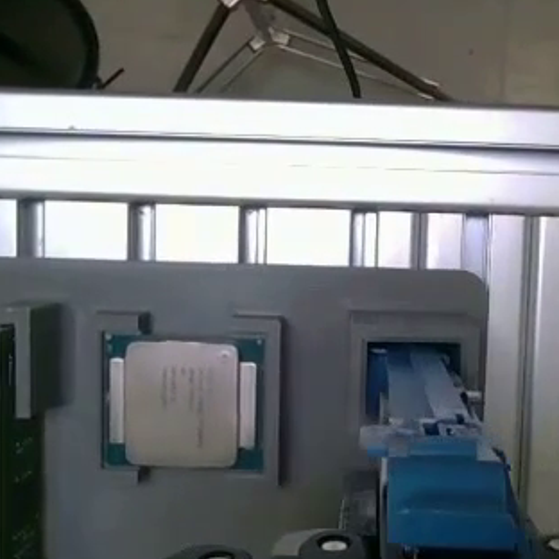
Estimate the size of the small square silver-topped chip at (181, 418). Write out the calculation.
True size ≈ 4.2 cm
Edge pixels: (181, 341), (181, 466)
Apparent size = 466 - 341 = 125 px
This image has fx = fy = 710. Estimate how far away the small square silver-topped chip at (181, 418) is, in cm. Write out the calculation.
Depth = focal length × true size / apparent size = 710 × 4.2 / 125 = 23.9 cm
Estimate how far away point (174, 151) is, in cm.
24.7
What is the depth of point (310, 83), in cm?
104.9
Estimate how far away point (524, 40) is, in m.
1.070
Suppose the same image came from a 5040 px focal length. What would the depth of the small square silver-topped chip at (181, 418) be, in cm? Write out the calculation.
Depth = focal length × true size / apparent size = 5040 × 4.2 / 125 = 169.3 cm
